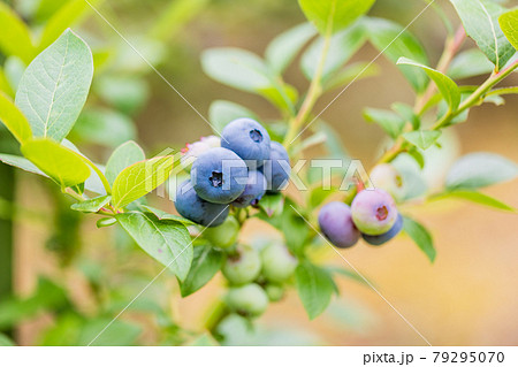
the green leaf at (56, 86) depth estimate: 20.7 cm
camera-to-green stem at (311, 92) distance: 27.7 cm
viewer distance to pixel (339, 17): 26.3 cm
measured depth of the unripe green berry at (248, 299): 25.2 cm
farther from viewpoint pixel (433, 166) vs the blueberry cluster at (230, 171): Pixel (433, 166)
estimated depth of the blueberry at (219, 175): 20.7 cm
viewer distance to pixel (340, 212): 23.8 cm
